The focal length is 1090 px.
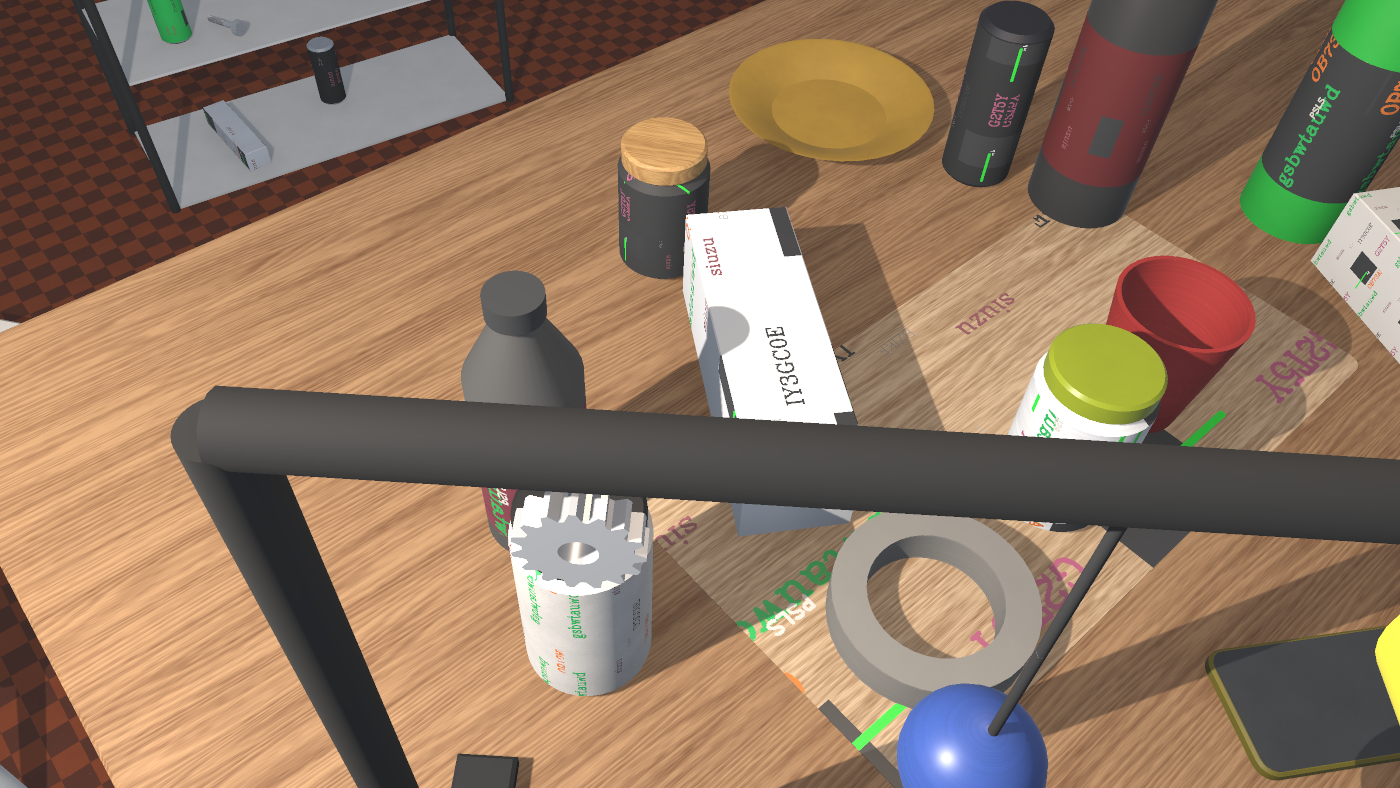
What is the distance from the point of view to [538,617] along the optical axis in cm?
51.8

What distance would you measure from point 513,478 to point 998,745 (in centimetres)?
17.1

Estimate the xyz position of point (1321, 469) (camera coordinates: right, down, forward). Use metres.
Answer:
(0.117, 0.014, 0.206)

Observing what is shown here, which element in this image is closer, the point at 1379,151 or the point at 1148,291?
the point at 1148,291

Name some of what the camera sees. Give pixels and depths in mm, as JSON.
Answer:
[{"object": "ball", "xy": [966, 745], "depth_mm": 301}]

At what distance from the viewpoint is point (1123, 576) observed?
2.089 feet

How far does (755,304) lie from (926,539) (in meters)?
0.173

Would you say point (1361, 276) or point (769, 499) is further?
point (1361, 276)

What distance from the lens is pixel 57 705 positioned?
146.4 centimetres

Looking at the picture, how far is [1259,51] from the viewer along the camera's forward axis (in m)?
1.003

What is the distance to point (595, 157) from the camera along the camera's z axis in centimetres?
86.4

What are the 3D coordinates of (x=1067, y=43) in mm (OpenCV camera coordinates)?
(335, -320, 998)

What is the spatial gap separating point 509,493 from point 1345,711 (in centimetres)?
45.8

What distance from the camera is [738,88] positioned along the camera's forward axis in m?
0.901

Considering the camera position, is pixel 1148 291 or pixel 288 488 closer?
pixel 288 488

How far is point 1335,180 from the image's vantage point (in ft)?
2.581

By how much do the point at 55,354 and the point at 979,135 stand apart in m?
0.660

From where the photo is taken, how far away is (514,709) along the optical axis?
570 millimetres
